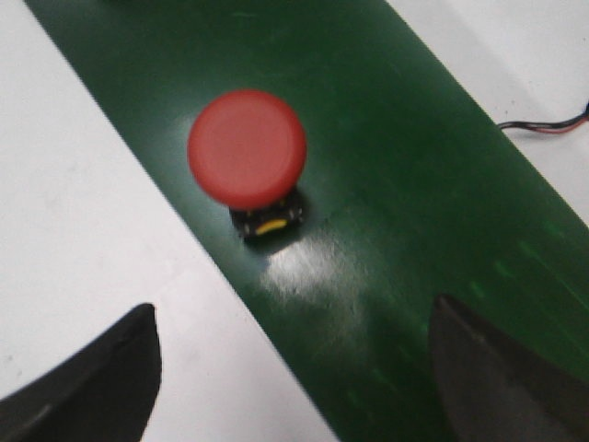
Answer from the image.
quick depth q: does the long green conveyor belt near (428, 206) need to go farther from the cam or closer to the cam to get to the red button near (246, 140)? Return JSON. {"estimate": "closer"}
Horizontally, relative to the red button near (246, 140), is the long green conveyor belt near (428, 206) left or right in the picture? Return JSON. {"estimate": "right"}
